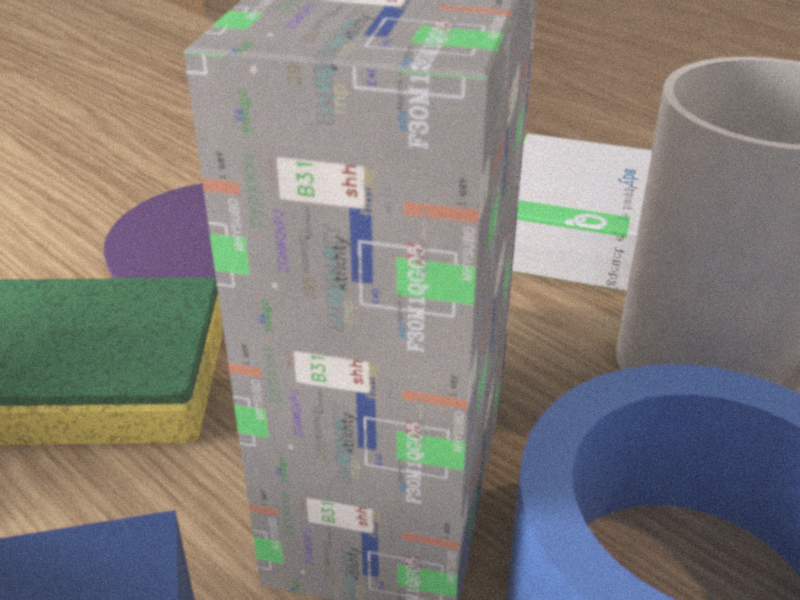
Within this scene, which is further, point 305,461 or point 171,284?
point 171,284

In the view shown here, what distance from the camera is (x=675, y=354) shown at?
31.7 centimetres

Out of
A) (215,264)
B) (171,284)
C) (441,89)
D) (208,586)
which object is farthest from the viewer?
(171,284)

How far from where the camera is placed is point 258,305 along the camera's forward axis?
0.206m

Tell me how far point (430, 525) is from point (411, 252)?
84 millimetres

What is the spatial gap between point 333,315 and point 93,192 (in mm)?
300

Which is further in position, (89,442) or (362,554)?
(89,442)

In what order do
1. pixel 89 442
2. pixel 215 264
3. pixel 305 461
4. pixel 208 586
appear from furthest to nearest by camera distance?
pixel 89 442, pixel 208 586, pixel 305 461, pixel 215 264

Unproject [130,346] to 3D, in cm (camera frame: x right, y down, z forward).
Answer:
(-9.5, 1.6, 32.1)

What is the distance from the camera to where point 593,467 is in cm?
27.1

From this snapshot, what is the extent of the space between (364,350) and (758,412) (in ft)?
0.416

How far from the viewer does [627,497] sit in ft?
0.955

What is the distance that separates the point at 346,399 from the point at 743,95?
0.647 ft

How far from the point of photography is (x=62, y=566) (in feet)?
0.704

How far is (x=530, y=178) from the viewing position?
16.24 inches

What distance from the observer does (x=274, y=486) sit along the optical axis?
24.2cm

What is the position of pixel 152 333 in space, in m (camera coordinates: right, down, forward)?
(-0.089, 0.012, 0.327)

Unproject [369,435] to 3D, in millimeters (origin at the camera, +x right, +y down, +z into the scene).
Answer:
(-7, 33, 222)

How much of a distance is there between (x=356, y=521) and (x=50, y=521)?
0.364 feet

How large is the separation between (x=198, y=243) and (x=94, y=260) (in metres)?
0.047

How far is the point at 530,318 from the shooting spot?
37.6 centimetres

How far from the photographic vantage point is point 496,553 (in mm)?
280
